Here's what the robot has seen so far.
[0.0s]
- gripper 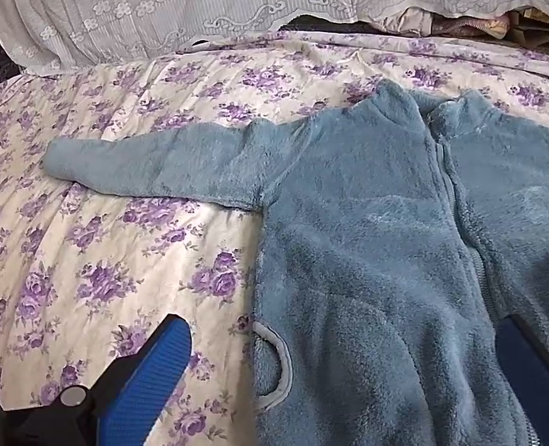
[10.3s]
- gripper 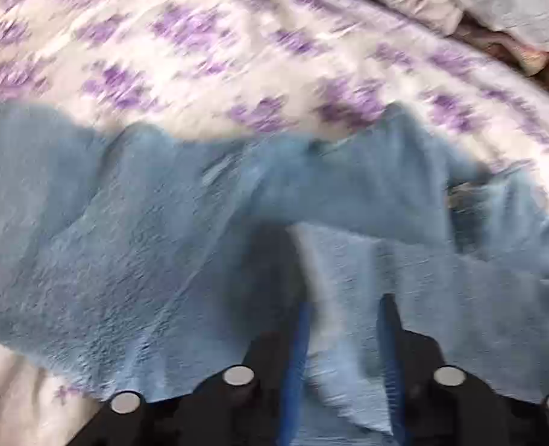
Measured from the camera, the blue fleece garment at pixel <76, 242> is 0.148 meters away.
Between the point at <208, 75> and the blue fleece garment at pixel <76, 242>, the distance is 0.169 meters.
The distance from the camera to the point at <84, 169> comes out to 0.170 meters.
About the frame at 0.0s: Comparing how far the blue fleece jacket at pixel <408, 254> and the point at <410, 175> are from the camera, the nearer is the blue fleece jacket at pixel <408, 254>.
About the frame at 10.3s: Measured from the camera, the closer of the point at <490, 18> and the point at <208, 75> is the point at <208, 75>.
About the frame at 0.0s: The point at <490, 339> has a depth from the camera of 0.189 meters.
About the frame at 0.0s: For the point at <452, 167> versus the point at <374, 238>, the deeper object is the point at <452, 167>.
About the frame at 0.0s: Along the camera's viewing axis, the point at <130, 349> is 0.243 meters out.
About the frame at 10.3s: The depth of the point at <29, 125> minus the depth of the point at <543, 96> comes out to -0.190 meters.
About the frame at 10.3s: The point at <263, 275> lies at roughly 0.168 meters from the camera.
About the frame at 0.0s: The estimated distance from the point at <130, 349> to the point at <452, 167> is 0.328 meters.
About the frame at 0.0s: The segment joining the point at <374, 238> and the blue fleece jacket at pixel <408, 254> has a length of 0.030 meters.
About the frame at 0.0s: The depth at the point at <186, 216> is 0.341 meters.
